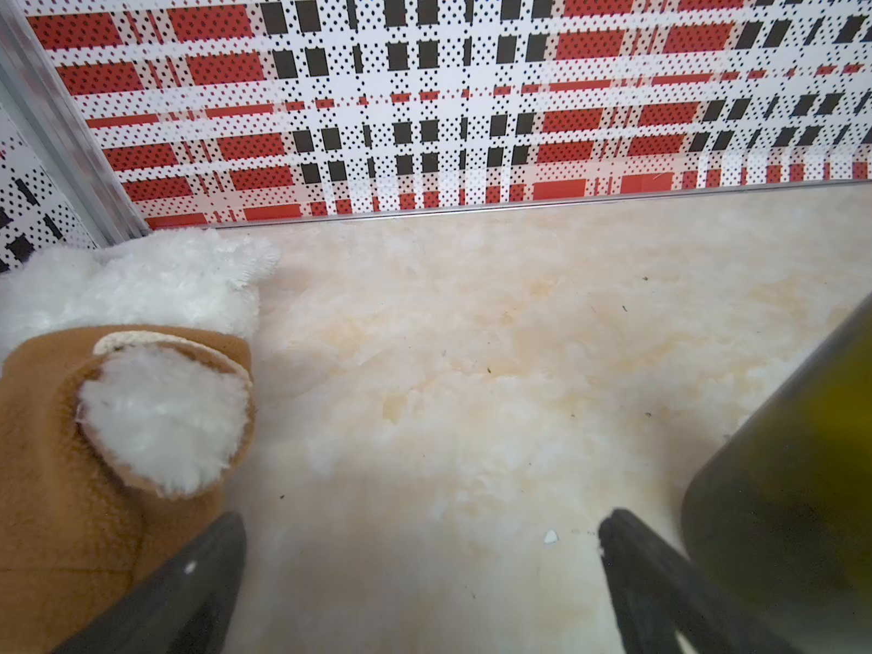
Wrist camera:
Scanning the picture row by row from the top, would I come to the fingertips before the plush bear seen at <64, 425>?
nope

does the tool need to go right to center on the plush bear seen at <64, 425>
nope

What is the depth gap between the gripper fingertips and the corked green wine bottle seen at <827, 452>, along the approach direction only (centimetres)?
2.3 cm

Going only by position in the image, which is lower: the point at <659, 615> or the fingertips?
the point at <659, 615>

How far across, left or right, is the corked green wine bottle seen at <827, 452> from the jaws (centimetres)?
12.6 cm to the right

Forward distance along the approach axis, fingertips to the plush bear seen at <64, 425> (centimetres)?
3.0 cm

